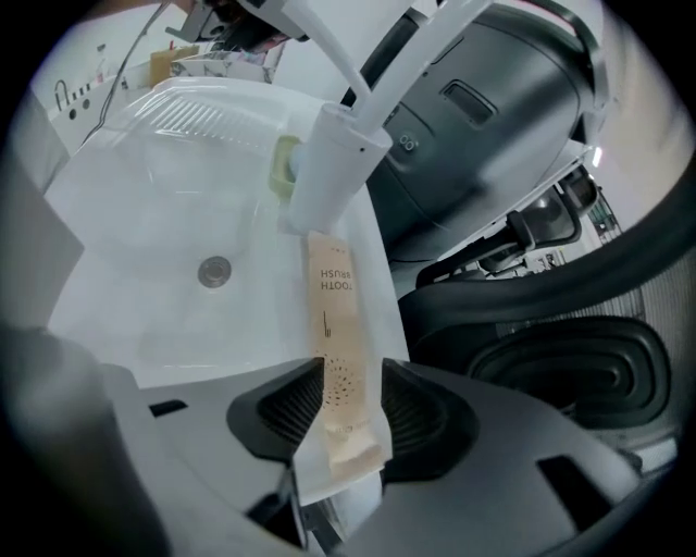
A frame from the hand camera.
What's the distance to the counter at pixel x=376, y=291 from the camera position? Roughly is fine. 0.16 metres
Estimate the real-world distance between the toothbrush packet at pixel x=335, y=349 and pixel x=469, y=319. Roughly is fine. 0.14 metres
Tell me how far into the scene the toothbrush packet at pixel x=335, y=349 sits, measured from the camera. Roughly is fine. 0.13 metres
Could you estimate how far pixel x=398, y=207 is from the camera? Roughly is fine. 0.39 metres
Could you figure out which of pixel x=283, y=235 and pixel x=406, y=157 is farther away? pixel x=406, y=157
how much behind pixel x=469, y=319 is pixel x=393, y=152
Roughly is fine. 0.20 metres
